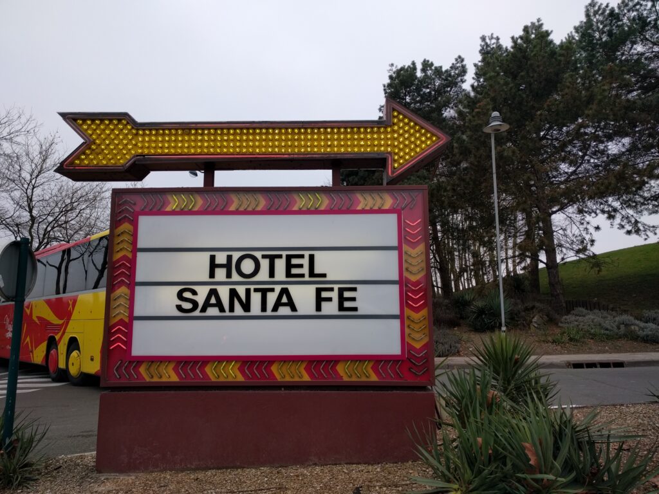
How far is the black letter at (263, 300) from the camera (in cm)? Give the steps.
Opposite edges: (264, 287), (264, 312)
Physical span ≈ 24.9 cm
Apparent span = 312 - 287 = 25 px
Focal length ≈ 490 px
Distance from the camera = focal length * physical span / apparent span = 490 * 24.9 / 25 = 488.0 cm
